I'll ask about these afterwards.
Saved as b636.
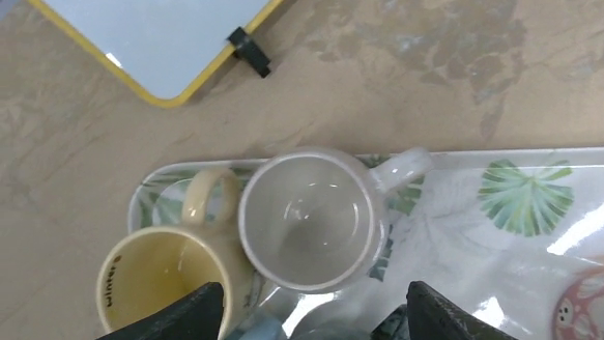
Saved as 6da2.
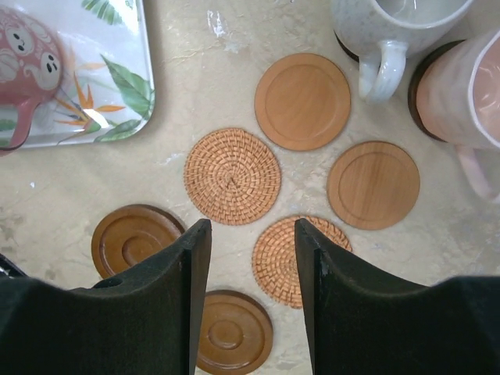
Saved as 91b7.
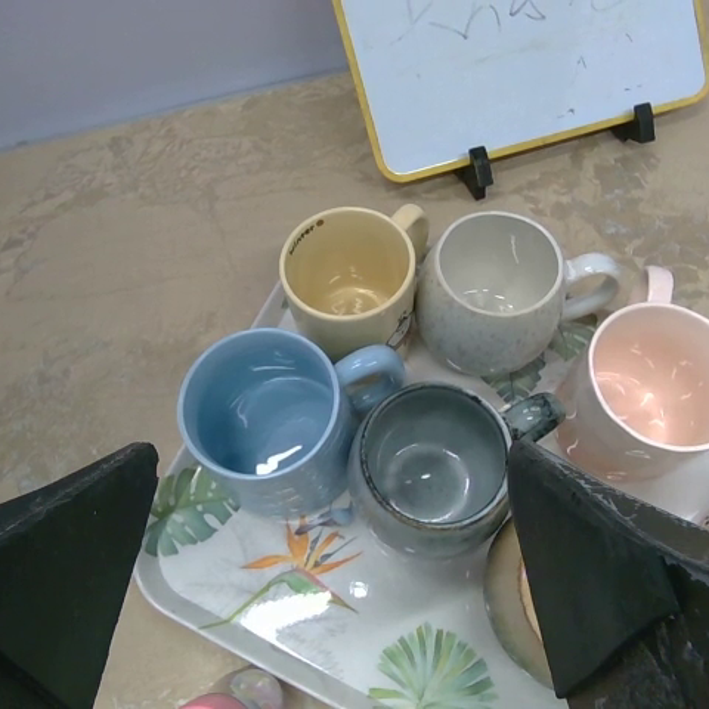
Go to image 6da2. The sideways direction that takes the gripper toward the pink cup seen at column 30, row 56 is left.
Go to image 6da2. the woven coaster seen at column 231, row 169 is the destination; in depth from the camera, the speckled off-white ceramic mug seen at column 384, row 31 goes farther
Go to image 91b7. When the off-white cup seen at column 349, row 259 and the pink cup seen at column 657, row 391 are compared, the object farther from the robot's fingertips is the pink cup.
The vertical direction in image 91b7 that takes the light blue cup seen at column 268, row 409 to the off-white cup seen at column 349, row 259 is up.
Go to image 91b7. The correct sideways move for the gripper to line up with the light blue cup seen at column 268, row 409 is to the left.
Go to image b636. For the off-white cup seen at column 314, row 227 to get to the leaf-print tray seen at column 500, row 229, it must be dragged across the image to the right.
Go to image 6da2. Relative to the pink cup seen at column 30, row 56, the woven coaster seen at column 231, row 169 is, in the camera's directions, 16.2 cm to the right, 9.0 cm down and 5.9 cm forward.
